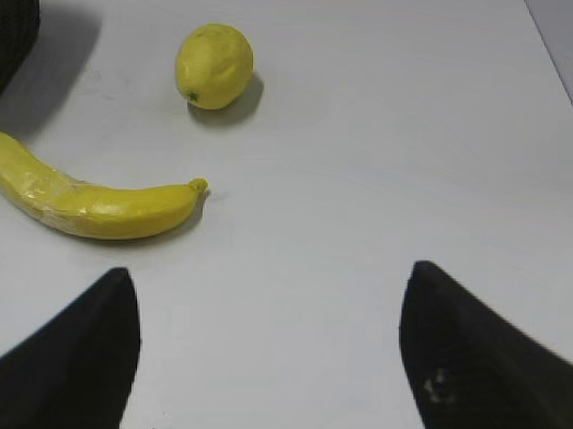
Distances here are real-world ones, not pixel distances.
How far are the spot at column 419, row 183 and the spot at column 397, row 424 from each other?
18.2 centimetres
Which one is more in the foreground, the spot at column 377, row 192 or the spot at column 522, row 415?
The spot at column 522, row 415
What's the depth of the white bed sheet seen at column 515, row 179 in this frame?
No white bed sheet in this image
